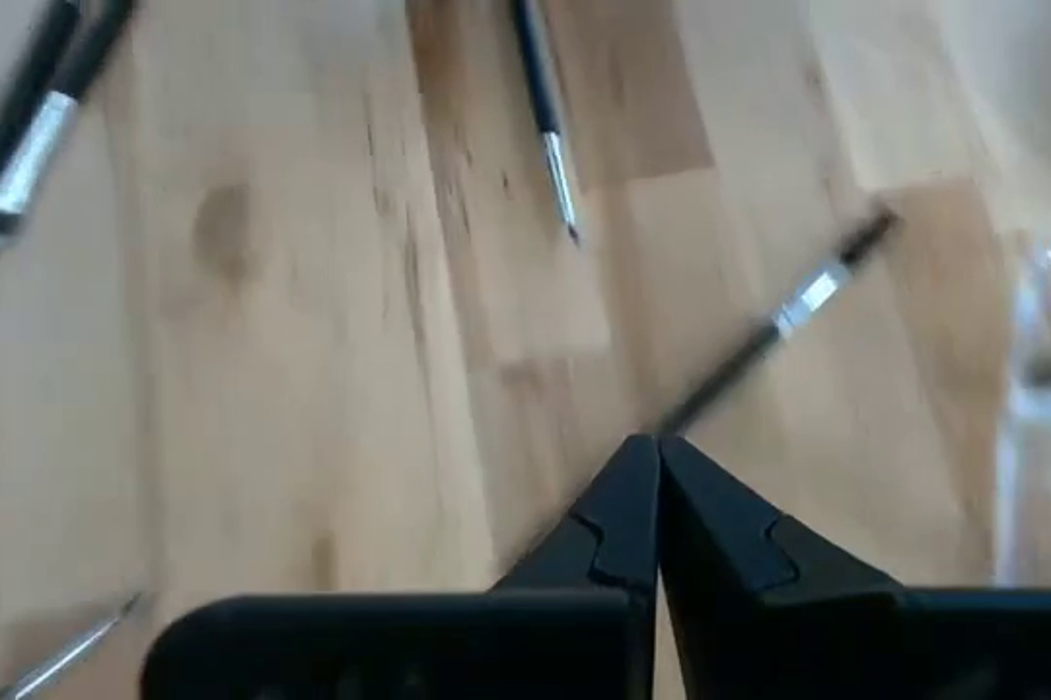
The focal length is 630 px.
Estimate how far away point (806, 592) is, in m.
0.058
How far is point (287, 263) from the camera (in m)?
0.188
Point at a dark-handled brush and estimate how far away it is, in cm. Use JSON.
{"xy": [61, 65], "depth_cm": 19.6}
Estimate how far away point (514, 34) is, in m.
0.205
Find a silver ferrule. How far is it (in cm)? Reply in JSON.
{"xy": [10, 195], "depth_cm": 18.7}
